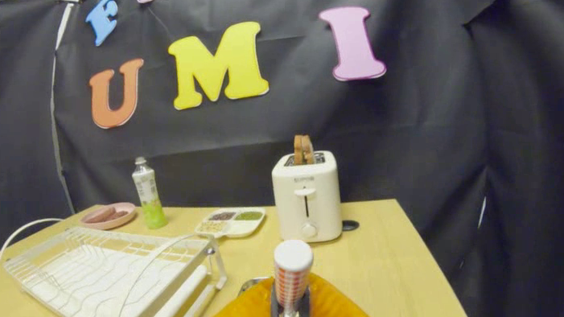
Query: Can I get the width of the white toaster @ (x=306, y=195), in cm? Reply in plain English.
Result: Best guess: 11.6 cm.
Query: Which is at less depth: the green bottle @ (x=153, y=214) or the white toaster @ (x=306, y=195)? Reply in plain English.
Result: The nearer one is the white toaster.
